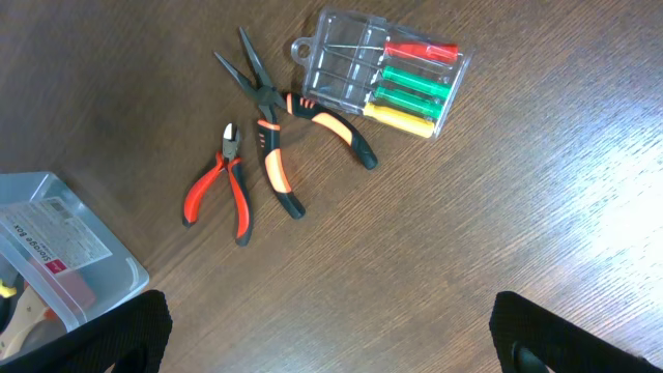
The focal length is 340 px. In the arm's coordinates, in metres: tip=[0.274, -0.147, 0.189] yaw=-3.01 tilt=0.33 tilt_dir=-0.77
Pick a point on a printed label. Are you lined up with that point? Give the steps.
Printed label: pixel (54, 234)
Spot straight below the gripper: (379, 187)
Offset right in the image ~ -0.286 m
Offset up in the image ~ -0.046 m
Image right, in the arm's axes = (cos(yaw), sin(yaw)) = (cos(-3.01), sin(-3.01)) = (-0.991, -0.131)
Image up, in the arm's axes = (-sin(yaw), cos(yaw)) = (0.131, -0.991)
Move = offset right * image right + offset up * image up = -0.286 * (-0.991, -0.131) + (-0.046) * (0.131, -0.991) = (0.277, 0.083) m
Goal = tip + move = (0.274, -0.147) + (0.277, 0.083) = (0.551, -0.064) m
Length of the move = sqrt(0.277**2 + 0.083**2) = 0.289 m
Lined up (within 0.02 m)? 0.289 >= 0.02, so no
